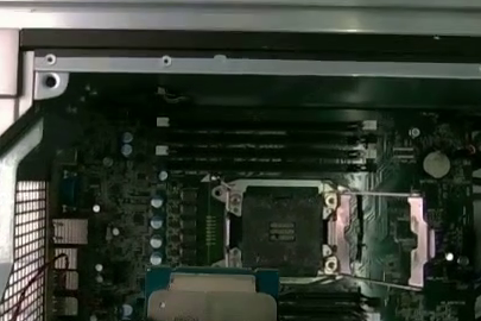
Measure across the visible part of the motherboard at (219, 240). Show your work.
True size ≈ 30.3 cm
Opposite edges: (53, 231), (473, 255)
Size in the image = √((473 − 53)² + (255 − 231)²) = 421 px
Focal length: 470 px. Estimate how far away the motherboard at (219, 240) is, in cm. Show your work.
Distance = focal length × true size ÷ size in the image = 470 × 30.3 ÷ 421 = 33.8 cm
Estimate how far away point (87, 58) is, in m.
0.20
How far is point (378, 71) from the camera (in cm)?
20.0
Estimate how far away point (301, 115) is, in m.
0.35
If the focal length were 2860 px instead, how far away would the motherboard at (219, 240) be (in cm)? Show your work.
Distance = focal length × true size ÷ size in the image = 2860 × 30.3 ÷ 421 = 205.8 cm
